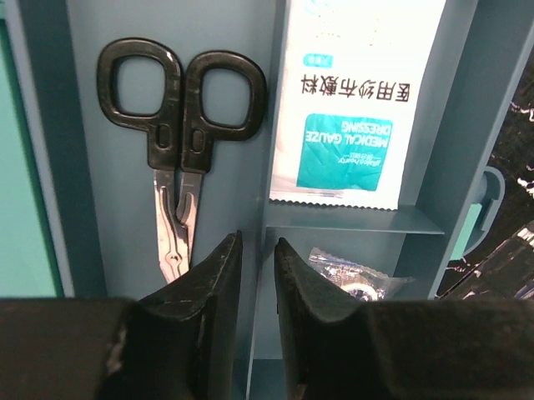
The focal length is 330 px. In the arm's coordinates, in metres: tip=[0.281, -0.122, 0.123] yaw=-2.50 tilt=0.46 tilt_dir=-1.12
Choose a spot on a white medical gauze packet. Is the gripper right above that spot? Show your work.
White medical gauze packet: at (355, 60)
Where the gripper would land: (256, 243)
Error right in the image ≈ 0.036 m
Error up in the image ≈ 0.077 m
Image right, in the arm's axes = (cos(yaw), sin(yaw)) = (cos(-2.50), sin(-2.50)) = (-0.801, -0.598)
Image up, in the arm's axes = (-sin(yaw), cos(yaw)) = (0.598, -0.801)
Move = error right * image right + error up * image up = 0.036 * (-0.801, -0.598) + 0.077 * (0.598, -0.801) = (0.017, -0.083) m
Goal = tip + move = (0.281, -0.122) + (0.017, -0.083) = (0.298, -0.205) m
Distance to move = sqrt(0.017^2 + (-0.083)^2) = 0.085 m
Lined up (within 0.02 m)? 0.085 >= 0.02, so no
